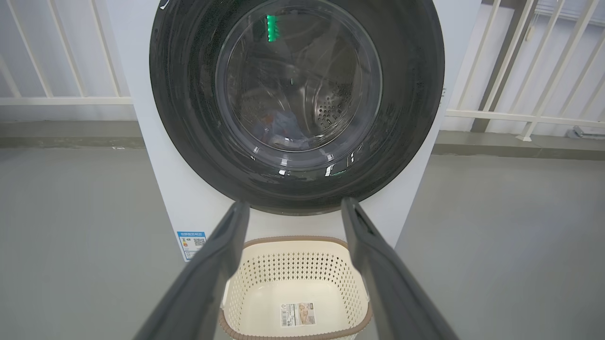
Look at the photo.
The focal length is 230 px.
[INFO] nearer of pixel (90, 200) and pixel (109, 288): Pixel (109, 288).
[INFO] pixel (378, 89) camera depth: 0.397 metres.
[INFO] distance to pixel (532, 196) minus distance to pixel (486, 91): -0.352 metres.
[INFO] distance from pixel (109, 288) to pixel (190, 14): 0.631 metres.
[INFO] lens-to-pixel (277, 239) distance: 0.528 metres.
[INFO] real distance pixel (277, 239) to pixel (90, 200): 0.753 metres.
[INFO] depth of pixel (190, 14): 0.309 metres.
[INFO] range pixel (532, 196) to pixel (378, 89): 1.059 metres.
